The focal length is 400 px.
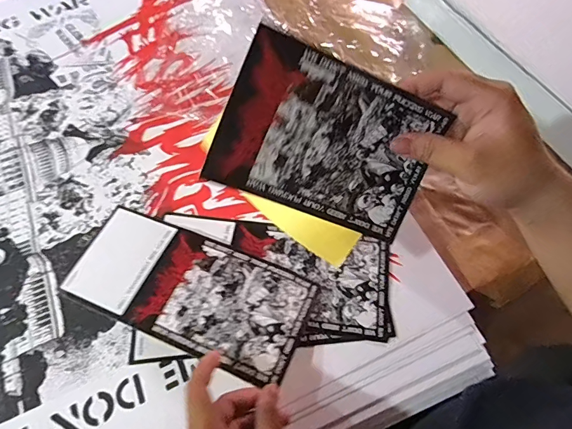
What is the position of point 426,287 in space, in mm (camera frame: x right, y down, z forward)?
(128, 66, 366)

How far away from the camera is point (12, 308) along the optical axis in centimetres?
36.1

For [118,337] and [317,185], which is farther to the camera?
[118,337]

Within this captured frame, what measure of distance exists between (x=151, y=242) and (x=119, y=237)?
0.114ft

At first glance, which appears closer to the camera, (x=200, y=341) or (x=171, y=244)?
(x=200, y=341)

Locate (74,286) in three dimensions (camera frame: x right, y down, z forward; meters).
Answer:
(-0.193, 0.066, 0.369)

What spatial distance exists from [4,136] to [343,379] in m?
0.448

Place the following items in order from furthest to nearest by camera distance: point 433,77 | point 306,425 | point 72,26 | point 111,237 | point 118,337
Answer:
point 72,26
point 111,237
point 118,337
point 306,425
point 433,77

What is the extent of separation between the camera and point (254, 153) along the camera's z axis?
26.5 centimetres

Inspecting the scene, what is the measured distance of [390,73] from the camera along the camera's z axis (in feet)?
1.591

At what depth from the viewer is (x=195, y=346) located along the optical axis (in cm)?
32.8

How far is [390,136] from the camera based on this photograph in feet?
0.912

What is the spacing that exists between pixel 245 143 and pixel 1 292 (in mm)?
283

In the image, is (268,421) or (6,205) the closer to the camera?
(268,421)

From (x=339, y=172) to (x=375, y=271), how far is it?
12.7 cm

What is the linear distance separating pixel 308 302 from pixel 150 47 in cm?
40.4

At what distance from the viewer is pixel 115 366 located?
0.334 metres

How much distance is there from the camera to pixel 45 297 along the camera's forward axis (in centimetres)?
36.7

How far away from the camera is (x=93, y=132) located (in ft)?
1.505

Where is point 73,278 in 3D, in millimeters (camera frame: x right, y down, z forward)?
(-197, 59, 375)

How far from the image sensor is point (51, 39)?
554 millimetres

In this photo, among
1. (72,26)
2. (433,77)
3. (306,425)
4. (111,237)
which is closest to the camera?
(433,77)

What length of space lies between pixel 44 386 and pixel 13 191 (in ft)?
0.685
